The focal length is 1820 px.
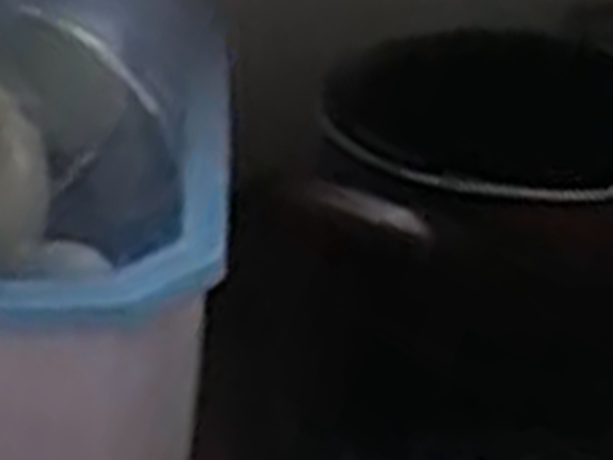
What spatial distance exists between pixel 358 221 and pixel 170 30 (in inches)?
5.14

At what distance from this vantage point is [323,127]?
3.078 feet

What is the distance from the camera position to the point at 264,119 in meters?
0.925

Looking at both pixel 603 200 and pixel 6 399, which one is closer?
pixel 6 399

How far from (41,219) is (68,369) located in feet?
0.267

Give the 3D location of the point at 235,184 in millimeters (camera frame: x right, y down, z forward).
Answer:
(-35, -23, 904)

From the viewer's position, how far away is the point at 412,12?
1.022 m

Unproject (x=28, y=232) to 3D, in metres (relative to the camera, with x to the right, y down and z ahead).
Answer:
(-0.135, 0.001, 0.879)

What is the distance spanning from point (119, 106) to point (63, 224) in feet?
0.236

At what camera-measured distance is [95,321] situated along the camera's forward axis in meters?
0.844

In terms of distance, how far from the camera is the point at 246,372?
3.123ft

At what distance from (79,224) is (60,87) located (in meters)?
0.067

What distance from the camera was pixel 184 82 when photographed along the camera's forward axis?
0.867 metres

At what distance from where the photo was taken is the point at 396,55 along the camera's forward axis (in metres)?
1.009

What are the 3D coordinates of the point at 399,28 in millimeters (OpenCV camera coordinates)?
(52, -114, 1034)

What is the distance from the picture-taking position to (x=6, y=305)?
0.833 metres

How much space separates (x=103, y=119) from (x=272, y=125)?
0.361 ft

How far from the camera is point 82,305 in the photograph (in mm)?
843

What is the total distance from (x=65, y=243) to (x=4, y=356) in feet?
0.211
